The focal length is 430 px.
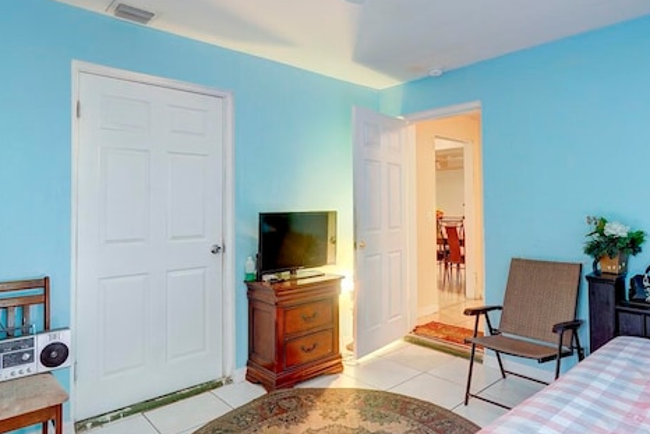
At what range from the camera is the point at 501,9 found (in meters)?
2.40

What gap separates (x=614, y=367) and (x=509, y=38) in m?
2.14

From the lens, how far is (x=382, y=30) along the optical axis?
107 inches

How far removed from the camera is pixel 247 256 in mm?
3273

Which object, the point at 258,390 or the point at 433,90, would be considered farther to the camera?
the point at 433,90

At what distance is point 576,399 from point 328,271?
8.07 feet

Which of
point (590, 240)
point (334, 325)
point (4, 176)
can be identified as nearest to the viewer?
point (4, 176)

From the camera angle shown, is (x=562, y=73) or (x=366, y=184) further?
(x=366, y=184)

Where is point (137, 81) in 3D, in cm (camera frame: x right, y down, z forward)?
(-119, -87, 277)

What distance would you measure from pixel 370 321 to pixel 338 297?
0.42 m

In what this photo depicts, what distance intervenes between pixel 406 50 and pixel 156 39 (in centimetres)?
172

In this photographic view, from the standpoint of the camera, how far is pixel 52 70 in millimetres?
2438

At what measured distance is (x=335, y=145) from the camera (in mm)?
3795

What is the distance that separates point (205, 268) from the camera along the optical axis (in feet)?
10.3

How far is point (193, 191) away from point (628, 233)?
2.82m

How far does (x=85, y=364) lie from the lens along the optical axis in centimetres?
269

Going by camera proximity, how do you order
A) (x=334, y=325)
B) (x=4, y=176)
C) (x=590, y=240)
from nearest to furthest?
(x=4, y=176)
(x=590, y=240)
(x=334, y=325)

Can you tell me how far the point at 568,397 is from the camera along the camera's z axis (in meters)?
1.49

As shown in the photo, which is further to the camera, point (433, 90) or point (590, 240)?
point (433, 90)

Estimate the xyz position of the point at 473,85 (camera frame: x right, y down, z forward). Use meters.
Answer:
(1.21, -1.07, 3.40)

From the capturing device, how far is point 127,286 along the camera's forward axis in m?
2.83

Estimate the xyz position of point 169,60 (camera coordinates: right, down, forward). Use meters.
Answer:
(-1.02, -1.04, 2.85)

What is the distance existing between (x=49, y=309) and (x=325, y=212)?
1.86m
